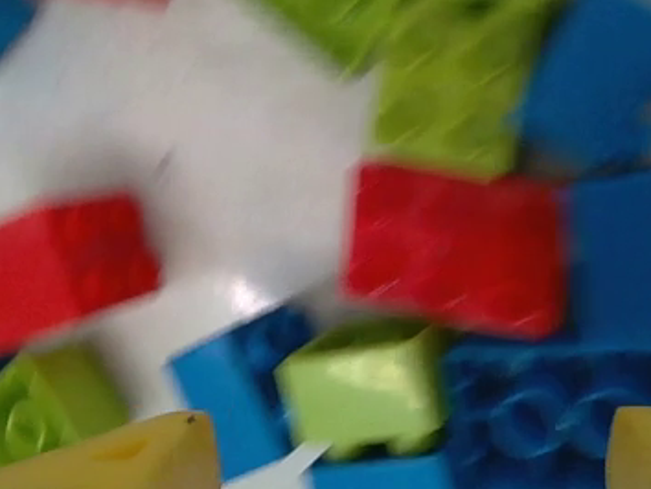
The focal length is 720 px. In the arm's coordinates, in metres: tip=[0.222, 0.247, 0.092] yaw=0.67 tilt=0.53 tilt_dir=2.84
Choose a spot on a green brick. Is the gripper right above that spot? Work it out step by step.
Green brick: pixel (363, 383)
Where the gripper would land: (501, 336)
Offset right in the image ≈ -0.027 m
Offset up in the image ≈ -0.010 m
Image right, in the arm's axes = (cos(yaw), sin(yaw)) = (cos(0.67), sin(0.67)) = (0.784, 0.621)
Image up, in the arm's axes = (-sin(yaw), cos(yaw)) = (-0.621, 0.784)
Move = offset right × image right + offset up × image up = -0.027 × (0.784, 0.621) + (-0.010) × (-0.621, 0.784) = (-0.015, -0.025) m
Target = tip + move = (0.222, 0.247) + (-0.015, -0.025) = (0.207, 0.222) m
Distance to move = √((-0.015)² + (-0.025)²) = 0.029 m
Lined up (within 0.02 m)? 0.029 ≥ 0.02, so no
